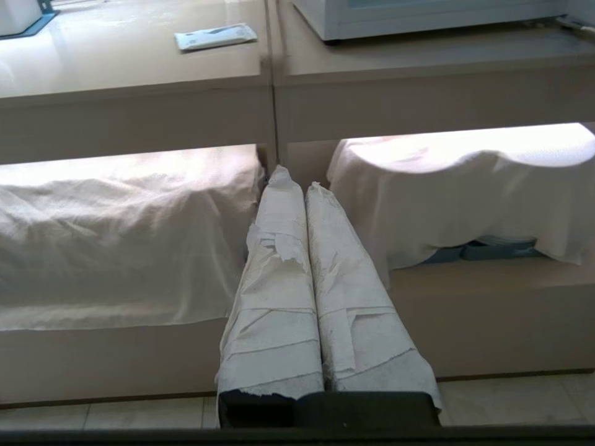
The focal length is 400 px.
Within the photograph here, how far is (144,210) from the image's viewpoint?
0.807 m

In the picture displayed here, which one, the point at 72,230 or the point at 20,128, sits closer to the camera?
the point at 20,128

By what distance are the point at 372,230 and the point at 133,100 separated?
0.524 m

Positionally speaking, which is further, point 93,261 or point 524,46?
point 93,261

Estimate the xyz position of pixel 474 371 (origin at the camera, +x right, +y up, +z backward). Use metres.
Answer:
(0.473, -0.399, -1.109)

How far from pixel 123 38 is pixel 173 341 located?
63.9 centimetres

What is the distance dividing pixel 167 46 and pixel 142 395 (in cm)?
90.8

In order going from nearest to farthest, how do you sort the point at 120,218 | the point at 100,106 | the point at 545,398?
the point at 100,106
the point at 120,218
the point at 545,398

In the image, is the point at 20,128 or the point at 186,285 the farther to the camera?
the point at 186,285

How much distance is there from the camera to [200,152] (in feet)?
2.925

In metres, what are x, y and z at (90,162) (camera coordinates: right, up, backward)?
(-0.463, 0.136, -0.867)

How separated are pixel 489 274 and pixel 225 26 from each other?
73.9cm

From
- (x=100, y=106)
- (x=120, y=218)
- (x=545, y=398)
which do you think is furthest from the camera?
(x=545, y=398)

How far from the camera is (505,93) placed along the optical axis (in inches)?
22.43

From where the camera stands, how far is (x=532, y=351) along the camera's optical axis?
1.068 meters

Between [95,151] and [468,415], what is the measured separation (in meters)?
1.083

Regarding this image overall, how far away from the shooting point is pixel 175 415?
107.3 cm

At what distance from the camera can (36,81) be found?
541 mm

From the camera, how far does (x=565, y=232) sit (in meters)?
0.840

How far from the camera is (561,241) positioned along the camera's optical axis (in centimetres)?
85.0

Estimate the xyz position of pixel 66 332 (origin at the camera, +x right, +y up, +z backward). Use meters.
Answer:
(-0.512, -0.242, -0.850)

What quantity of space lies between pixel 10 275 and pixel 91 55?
1.765 ft

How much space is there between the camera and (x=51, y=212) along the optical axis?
32.23 inches
